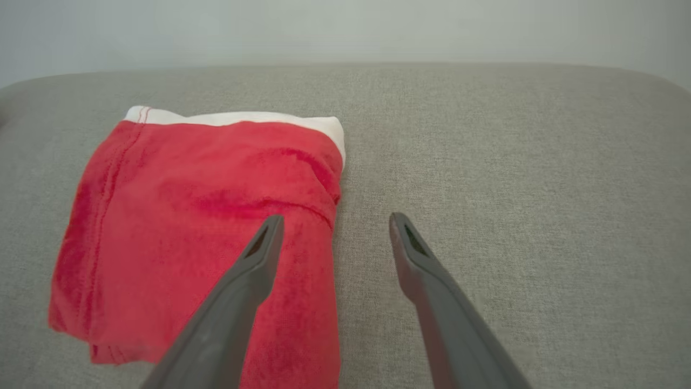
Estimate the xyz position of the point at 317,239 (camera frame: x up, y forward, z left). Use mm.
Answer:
(-13, 143, 15)

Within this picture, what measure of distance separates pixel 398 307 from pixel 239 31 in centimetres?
53.3

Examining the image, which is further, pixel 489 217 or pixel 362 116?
pixel 362 116

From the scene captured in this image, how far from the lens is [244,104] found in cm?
27.3

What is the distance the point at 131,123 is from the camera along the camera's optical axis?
6.91 inches

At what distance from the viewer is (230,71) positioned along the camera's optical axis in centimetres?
32.7

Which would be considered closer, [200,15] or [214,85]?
[214,85]

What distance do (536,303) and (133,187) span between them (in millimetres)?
253

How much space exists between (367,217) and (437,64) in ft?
0.725

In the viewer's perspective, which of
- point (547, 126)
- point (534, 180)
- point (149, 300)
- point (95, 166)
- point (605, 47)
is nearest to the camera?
point (149, 300)

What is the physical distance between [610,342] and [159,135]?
30.4cm

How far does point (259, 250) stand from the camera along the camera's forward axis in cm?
8.7

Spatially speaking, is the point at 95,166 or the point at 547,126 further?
the point at 547,126

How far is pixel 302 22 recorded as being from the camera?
0.432 meters

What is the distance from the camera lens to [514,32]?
1.314 ft

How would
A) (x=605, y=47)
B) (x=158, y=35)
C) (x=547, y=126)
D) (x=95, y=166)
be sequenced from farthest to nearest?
1. (x=158, y=35)
2. (x=605, y=47)
3. (x=547, y=126)
4. (x=95, y=166)

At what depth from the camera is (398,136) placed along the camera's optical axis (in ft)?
0.750

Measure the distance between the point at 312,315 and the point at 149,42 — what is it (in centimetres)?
64.3

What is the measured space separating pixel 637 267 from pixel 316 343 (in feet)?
0.681

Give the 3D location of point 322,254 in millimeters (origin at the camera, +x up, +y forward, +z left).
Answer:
(-21, 143, 13)

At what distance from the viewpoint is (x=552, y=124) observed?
0.747 feet

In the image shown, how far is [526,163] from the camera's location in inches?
8.05

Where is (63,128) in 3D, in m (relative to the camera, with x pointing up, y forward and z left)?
(0.100, 0.285, 0.327)
